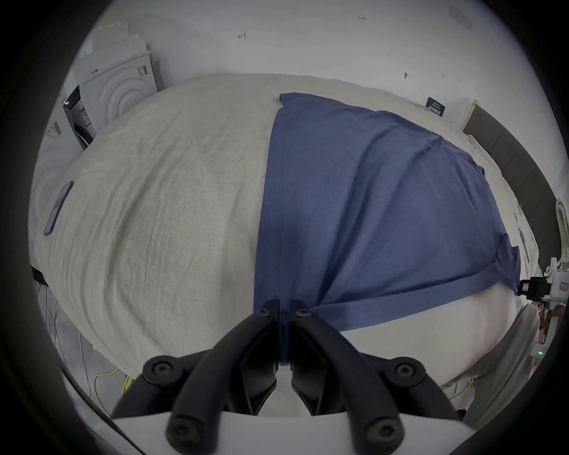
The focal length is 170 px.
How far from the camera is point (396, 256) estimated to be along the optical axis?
13.9 centimetres

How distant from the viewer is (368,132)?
24.1 cm

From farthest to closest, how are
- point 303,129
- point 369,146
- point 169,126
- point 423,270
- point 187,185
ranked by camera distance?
1. point 169,126
2. point 303,129
3. point 369,146
4. point 187,185
5. point 423,270

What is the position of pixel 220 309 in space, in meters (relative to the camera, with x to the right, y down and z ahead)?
(-0.050, 0.063, 0.115)

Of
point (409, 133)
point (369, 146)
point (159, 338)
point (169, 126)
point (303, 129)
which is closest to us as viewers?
point (159, 338)

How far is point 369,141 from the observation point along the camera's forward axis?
22.3cm

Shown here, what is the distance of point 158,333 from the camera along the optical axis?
0.319 ft

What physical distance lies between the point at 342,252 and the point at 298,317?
7.4 centimetres

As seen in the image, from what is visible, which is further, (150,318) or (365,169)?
(365,169)

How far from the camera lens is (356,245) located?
138 millimetres

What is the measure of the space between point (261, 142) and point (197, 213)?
13.9cm

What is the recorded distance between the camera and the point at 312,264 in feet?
0.430

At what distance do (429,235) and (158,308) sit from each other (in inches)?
11.46

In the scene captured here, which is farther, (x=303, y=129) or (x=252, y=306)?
(x=303, y=129)

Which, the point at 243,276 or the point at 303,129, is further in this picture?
the point at 303,129

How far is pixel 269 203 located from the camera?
16.0cm

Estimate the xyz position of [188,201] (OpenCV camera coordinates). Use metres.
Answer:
(-0.106, -0.029, 0.163)

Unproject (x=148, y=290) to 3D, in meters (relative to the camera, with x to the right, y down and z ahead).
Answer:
(-0.125, 0.058, 0.114)

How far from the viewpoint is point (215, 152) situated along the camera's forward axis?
0.678 ft

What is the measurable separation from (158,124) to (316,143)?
368mm

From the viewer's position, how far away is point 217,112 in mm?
282

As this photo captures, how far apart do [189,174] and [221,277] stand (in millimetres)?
141

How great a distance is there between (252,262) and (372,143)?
0.823 ft
